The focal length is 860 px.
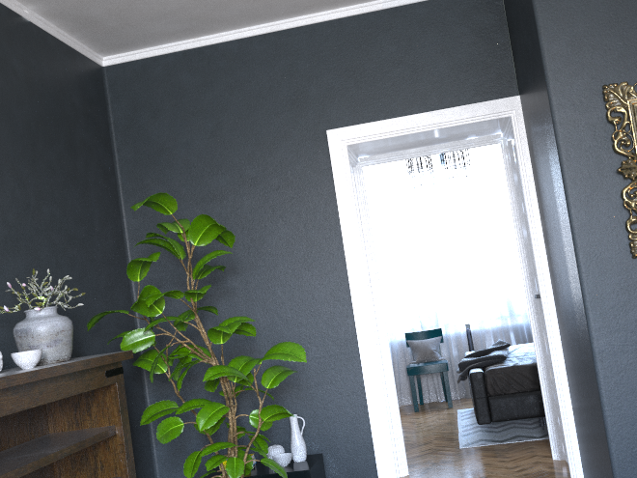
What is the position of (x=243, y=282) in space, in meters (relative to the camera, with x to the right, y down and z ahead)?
(-0.46, 0.27, 5.22)

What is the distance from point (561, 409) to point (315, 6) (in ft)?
8.97

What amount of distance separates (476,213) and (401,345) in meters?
1.67

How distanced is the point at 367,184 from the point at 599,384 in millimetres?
6058

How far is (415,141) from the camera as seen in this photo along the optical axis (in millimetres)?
5733

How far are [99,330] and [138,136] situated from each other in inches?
52.0

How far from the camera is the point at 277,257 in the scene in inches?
204

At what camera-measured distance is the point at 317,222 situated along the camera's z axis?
517 cm

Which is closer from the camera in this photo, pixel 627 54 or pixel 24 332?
pixel 24 332

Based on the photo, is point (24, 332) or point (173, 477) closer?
point (24, 332)

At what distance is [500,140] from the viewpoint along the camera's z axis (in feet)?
19.5

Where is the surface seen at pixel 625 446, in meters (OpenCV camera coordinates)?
(1.33, 0.90, 3.76)

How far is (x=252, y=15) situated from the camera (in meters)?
5.08

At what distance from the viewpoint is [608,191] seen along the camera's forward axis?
3.83 m

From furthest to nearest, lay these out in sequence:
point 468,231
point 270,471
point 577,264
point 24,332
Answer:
point 468,231 > point 270,471 > point 577,264 > point 24,332

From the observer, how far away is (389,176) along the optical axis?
9645 millimetres

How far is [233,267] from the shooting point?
523 cm

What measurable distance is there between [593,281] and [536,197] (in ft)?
3.97

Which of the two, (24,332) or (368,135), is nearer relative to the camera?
(24,332)

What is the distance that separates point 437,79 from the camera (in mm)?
5100

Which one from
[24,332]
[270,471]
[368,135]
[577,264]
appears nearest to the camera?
[24,332]

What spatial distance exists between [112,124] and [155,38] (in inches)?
24.5

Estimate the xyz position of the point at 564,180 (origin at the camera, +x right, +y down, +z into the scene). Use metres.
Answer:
(1.09, -0.26, 3.86)
